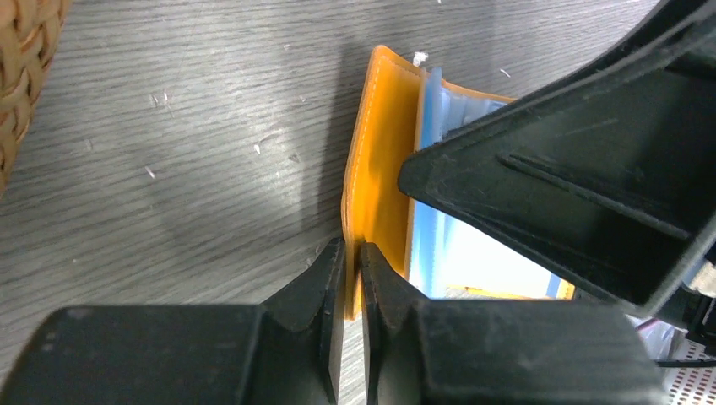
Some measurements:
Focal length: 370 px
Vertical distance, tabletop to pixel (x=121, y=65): 0.0 cm
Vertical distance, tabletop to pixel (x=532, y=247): 7.5 cm
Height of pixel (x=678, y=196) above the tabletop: 10.1 cm
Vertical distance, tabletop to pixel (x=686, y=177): 10.1 cm
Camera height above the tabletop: 12.6 cm
